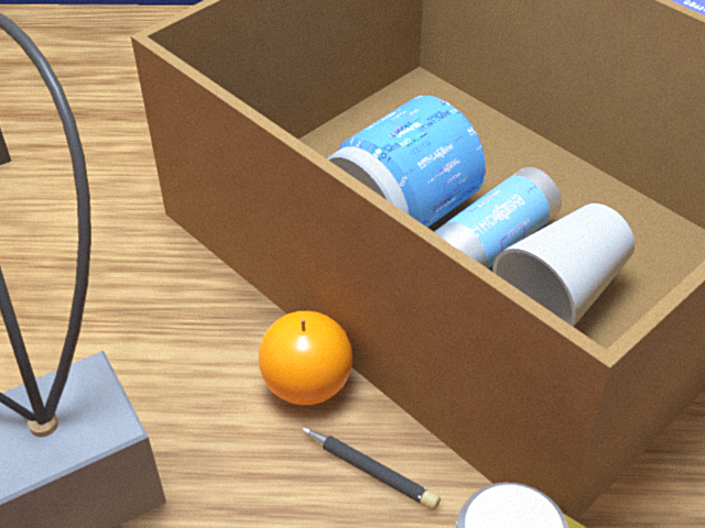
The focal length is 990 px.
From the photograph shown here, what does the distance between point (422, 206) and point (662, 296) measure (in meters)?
0.19

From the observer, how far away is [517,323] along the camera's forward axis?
1.706ft

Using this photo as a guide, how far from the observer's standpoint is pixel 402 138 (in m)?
0.72

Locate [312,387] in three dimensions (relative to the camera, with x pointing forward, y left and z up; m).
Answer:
(0.639, 0.026, -0.080)

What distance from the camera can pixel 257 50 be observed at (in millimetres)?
767

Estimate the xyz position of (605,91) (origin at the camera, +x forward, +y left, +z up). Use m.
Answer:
(0.785, -0.200, 0.136)

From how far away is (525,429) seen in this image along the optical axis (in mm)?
568

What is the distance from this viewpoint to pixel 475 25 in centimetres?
85.3

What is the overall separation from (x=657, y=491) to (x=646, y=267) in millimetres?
193

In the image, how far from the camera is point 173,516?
616 millimetres

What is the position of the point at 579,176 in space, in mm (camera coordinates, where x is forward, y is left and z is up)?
(828, -190, 73)

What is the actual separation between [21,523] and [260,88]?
38.9 centimetres

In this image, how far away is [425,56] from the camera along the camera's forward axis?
92.2 centimetres

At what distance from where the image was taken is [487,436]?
1.984 feet

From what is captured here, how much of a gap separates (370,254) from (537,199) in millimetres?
206

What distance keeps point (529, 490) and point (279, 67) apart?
1.445ft

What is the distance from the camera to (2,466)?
0.55m
